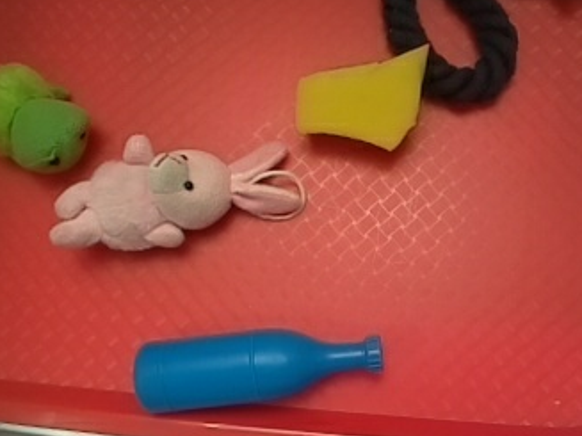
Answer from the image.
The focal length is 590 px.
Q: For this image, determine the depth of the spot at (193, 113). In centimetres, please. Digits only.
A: 31.7
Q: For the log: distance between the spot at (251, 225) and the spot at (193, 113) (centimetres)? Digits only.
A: 6.7
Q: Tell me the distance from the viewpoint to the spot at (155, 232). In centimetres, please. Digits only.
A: 28.3
